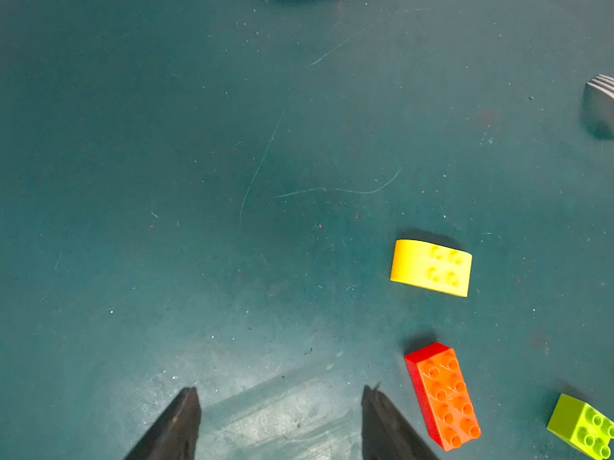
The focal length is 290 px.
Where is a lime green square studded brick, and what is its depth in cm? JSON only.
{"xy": [579, 423], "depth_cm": 22.8}
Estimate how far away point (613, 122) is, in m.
0.278
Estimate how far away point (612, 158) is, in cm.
27.4
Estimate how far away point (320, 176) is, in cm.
23.5
